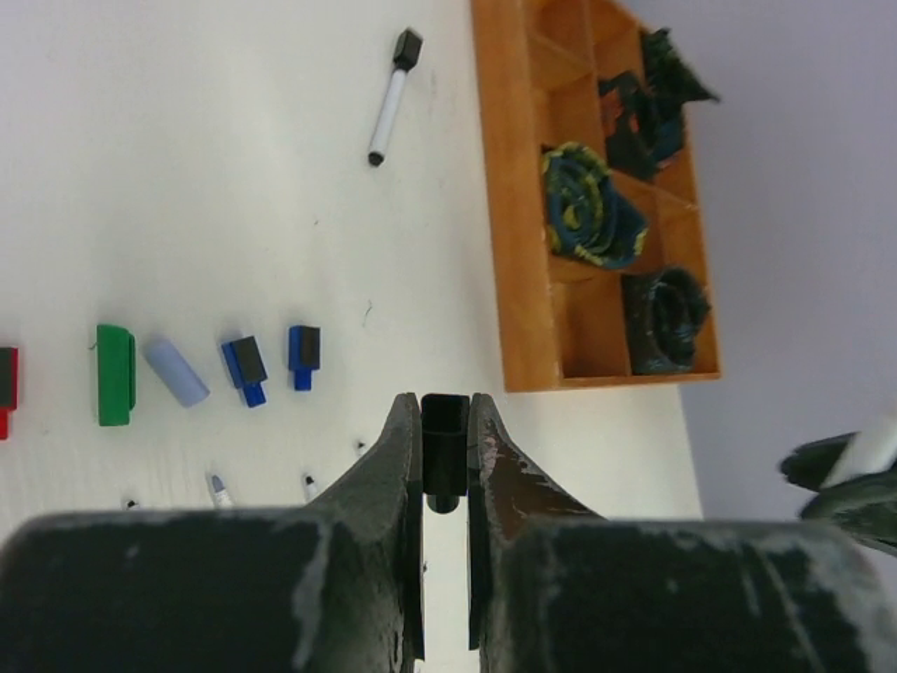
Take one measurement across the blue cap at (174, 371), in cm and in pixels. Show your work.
Actual size ≈ 3.3 cm
Edge pixels: (151, 342), (198, 401)
Size in pixels = √((198 − 151)² + (401 − 342)²) = 75 px
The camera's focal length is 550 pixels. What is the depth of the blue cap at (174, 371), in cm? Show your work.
Depth = focal length × actual size / size in pixels = 550 × 3.3 / 75 = 24.2 cm
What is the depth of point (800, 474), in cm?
15.9
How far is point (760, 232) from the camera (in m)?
0.56
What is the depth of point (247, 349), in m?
0.26
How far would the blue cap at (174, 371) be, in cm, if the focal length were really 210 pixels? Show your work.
Depth = focal length × actual size / size in pixels = 210 × 3.3 / 75 = 9.2 cm
